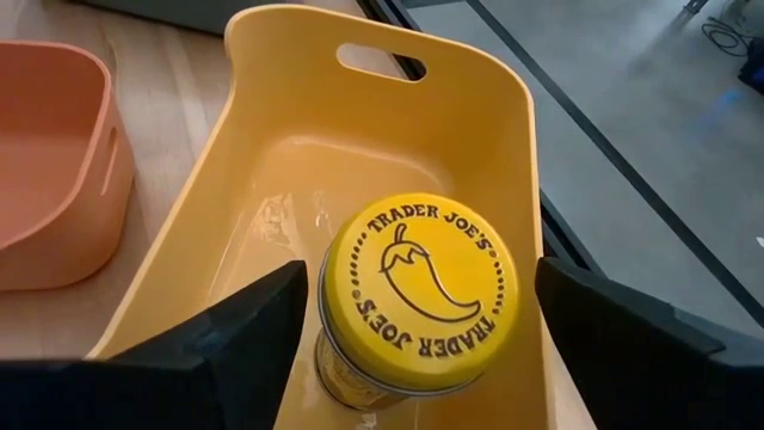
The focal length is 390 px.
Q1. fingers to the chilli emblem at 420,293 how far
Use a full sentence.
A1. From the fingertips, the distance to the chilli emblem at 420,293 comes to 1.8 cm.

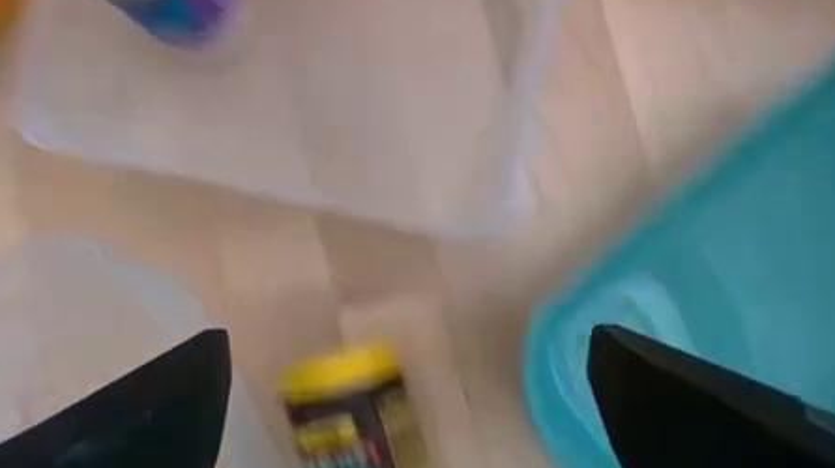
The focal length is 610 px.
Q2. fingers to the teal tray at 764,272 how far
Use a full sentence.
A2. From the fingertips, the distance to the teal tray comes to 20.1 cm.

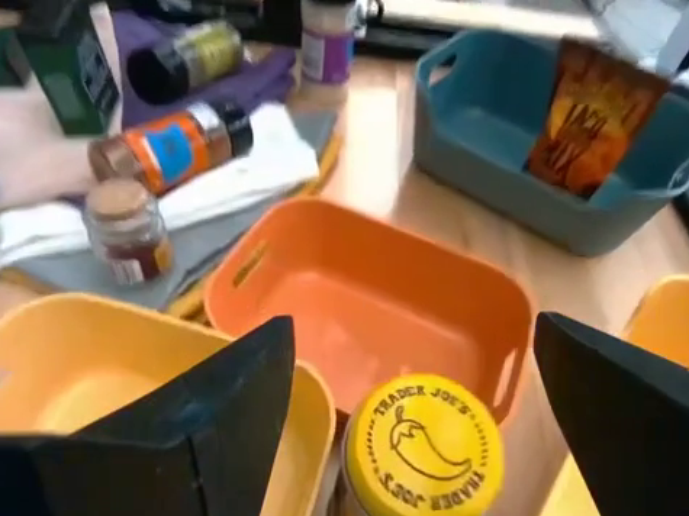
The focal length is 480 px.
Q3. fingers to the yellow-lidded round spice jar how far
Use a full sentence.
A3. From the fingertips, the distance to the yellow-lidded round spice jar comes to 5.4 cm.

